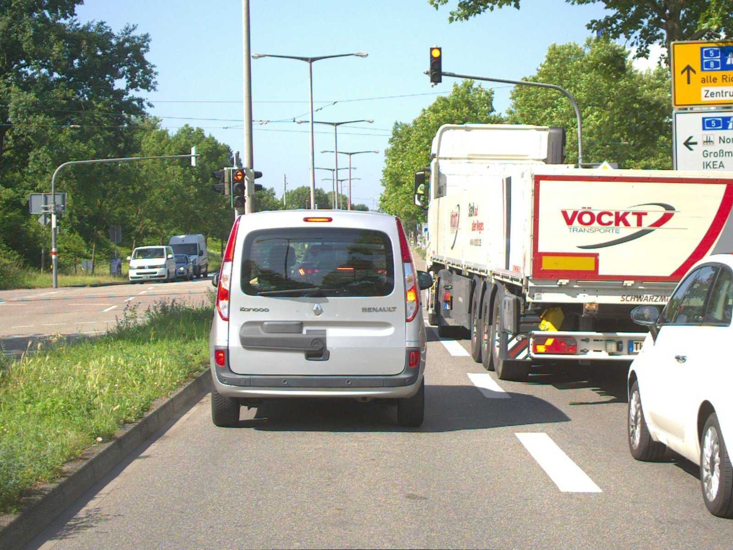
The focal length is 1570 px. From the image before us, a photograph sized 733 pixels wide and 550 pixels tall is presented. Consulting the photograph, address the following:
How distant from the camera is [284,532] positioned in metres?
8.25

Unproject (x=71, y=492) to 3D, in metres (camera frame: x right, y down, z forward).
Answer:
(-1.66, 1.21, 8.81)

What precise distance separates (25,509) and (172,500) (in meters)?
1.40

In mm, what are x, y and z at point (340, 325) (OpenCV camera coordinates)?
(-202, 392, 12299)

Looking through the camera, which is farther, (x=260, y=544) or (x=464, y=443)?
(x=464, y=443)

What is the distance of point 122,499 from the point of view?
9.23 meters

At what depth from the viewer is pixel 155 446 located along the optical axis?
11751 mm

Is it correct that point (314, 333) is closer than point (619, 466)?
No

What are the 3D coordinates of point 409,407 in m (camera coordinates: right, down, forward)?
(0.35, 1.07, 12.78)

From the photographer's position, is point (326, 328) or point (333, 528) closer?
point (333, 528)

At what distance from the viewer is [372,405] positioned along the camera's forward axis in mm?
12523

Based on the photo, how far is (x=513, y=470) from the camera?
34.6ft

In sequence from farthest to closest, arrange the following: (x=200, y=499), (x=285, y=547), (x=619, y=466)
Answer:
(x=619, y=466)
(x=200, y=499)
(x=285, y=547)

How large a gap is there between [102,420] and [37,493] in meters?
2.81

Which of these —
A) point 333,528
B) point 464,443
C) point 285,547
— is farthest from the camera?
point 464,443

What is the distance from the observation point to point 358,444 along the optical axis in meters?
11.8

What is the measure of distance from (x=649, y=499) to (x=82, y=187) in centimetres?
7226

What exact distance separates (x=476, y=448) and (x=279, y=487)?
91.0 inches

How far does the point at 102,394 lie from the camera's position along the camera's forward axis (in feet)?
38.6

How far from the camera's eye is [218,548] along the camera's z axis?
785 cm

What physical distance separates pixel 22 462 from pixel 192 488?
164cm

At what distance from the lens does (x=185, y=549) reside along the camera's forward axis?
7.78m

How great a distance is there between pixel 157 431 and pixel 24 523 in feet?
13.8
